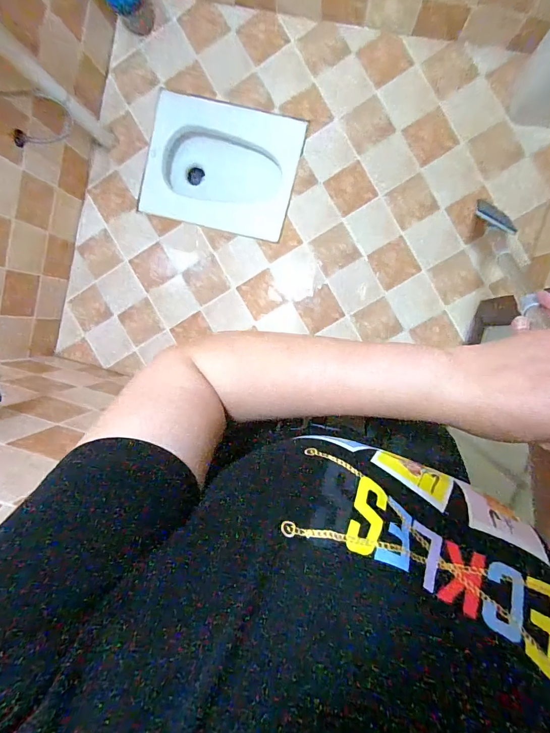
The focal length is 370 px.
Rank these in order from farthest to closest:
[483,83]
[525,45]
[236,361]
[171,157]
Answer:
[171,157], [483,83], [525,45], [236,361]

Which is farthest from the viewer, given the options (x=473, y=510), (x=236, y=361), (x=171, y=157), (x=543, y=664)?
(x=171, y=157)

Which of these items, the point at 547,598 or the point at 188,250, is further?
the point at 188,250

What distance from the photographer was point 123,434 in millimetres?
215

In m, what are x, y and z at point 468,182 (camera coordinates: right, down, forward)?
(0.647, -0.615, 1.226)

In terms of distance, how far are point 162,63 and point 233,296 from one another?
0.836 m

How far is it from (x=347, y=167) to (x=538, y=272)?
0.699 meters

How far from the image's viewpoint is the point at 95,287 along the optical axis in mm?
1416

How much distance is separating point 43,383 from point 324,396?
0.990 m

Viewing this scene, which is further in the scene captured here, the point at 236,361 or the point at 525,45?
the point at 525,45

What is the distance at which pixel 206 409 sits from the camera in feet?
0.861

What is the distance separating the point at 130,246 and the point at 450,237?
1.158 metres

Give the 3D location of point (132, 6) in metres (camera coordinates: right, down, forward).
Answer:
(-0.457, -1.157, 1.177)

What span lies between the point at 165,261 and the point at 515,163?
1.271 m

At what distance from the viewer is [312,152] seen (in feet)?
4.232

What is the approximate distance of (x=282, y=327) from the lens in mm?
1340

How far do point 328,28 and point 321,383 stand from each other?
143.0cm

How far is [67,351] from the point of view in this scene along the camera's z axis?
4.989ft

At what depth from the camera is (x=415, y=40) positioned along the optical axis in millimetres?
1161

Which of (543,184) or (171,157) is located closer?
(543,184)

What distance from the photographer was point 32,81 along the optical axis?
0.997 m

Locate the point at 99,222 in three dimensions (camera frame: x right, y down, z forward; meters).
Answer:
(-0.707, -0.579, 1.474)

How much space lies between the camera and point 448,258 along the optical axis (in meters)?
1.254
